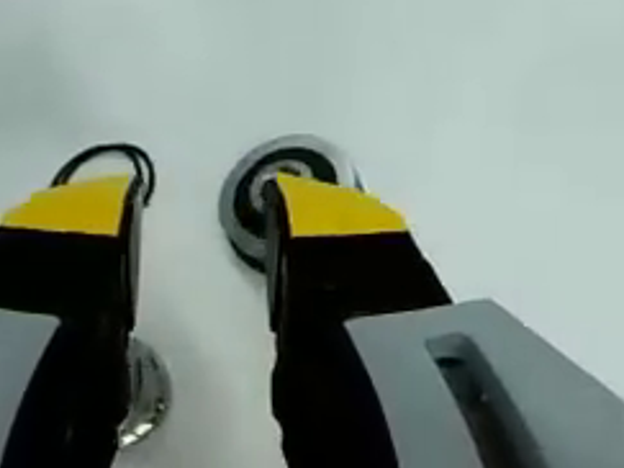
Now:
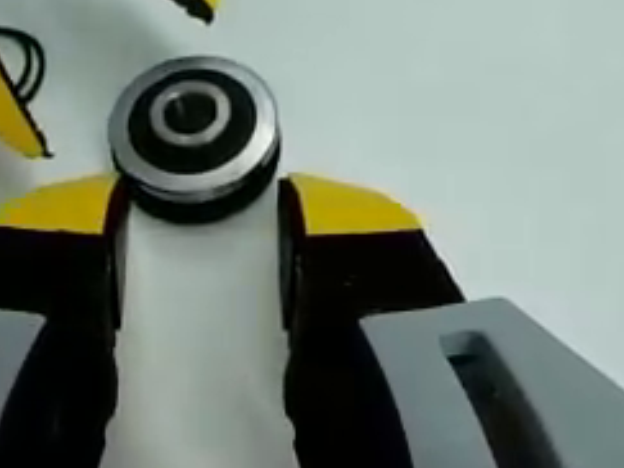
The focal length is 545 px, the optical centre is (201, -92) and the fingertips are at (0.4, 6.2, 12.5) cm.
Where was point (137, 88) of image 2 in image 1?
[237, 174]
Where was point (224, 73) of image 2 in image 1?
[302, 147]
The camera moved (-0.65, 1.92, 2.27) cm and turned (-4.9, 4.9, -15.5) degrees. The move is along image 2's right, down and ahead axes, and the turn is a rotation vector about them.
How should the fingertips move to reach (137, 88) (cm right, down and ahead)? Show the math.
Same point in image 1: (237, 174)
Lens distortion: too large to triangulate
Estimated depth: about 13.4 cm
Right of the camera: about -1.7 cm
Down from the camera: about 4.6 cm
From the fingertips = (right, down, depth) - fingertips = (-1.7, 4.6, 13.4) - (0.4, 6.2, 12.5) = (-2.1, -1.6, 0.9) cm
Is that point where the fingertips would close? maybe
